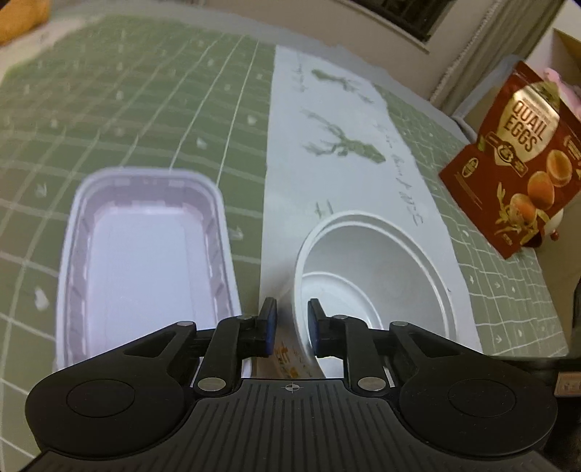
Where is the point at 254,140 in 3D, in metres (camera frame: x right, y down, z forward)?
(-0.046, -0.123, 0.318)

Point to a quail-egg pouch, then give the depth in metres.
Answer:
(515,153), 0.376 metres

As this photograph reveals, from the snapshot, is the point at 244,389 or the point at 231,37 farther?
the point at 231,37

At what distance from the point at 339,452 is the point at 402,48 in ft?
6.994

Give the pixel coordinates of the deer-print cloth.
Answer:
[326, 109]

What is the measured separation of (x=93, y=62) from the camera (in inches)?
11.72

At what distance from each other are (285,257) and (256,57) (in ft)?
1.620

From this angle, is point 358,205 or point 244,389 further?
point 358,205

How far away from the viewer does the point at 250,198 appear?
0.860 ft

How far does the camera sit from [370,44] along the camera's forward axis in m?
1.470

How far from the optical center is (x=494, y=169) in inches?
16.34

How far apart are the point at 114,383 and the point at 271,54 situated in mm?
691

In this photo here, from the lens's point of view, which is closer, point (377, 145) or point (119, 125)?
point (119, 125)

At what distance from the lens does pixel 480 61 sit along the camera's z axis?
4.070 ft

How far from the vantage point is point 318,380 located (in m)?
0.063

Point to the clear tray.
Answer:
[145, 254]

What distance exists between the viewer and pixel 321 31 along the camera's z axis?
1.431 metres

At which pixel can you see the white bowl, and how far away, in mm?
(377, 276), 204 mm

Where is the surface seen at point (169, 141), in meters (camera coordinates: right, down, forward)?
(-0.133, -0.106, 0.261)

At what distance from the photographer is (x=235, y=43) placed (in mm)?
520

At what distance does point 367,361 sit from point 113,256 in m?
0.188
